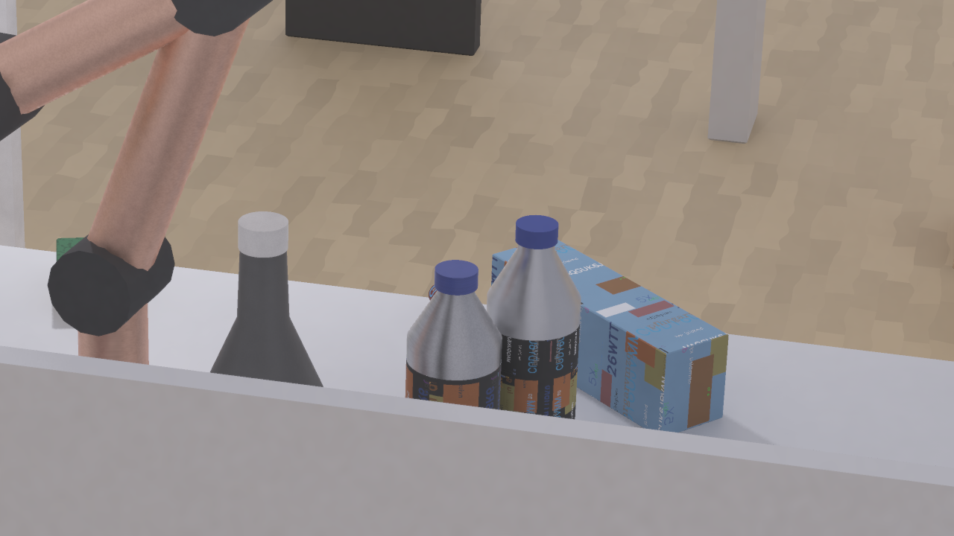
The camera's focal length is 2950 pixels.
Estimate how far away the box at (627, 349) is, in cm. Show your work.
Real size ≈ 9.1 cm
Edges: (599, 401), (658, 295)
Size in pixels = sqrt((658 - 599)^2 + (401 - 295)^2) = 121 px
Distance = focal length * real size / size in pixels = 2950 * 9.1 / 121 = 221.9 cm
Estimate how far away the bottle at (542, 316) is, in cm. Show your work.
Real size ≈ 6.3 cm
Edges: (489, 314), (579, 318)
Size in pixels = sqrt((579 - 489)^2 + (318 - 314)^2) = 90 px
Distance = focal length * real size / size in pixels = 2950 * 6.3 / 90 = 206.5 cm
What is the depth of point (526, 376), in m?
2.073
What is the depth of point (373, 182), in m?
4.504
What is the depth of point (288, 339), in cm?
178.5
